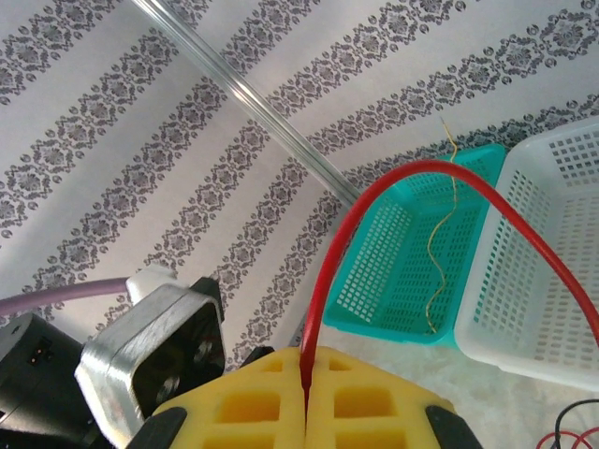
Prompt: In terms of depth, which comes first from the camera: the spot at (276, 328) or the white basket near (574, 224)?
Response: the white basket near (574, 224)

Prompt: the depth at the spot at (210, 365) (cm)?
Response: 15.0 cm

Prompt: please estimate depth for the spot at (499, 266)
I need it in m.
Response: 0.485 m

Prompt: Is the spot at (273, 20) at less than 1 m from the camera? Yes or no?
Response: yes

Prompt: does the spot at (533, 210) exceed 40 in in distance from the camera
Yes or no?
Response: no

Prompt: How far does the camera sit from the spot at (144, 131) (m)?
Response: 0.735 m

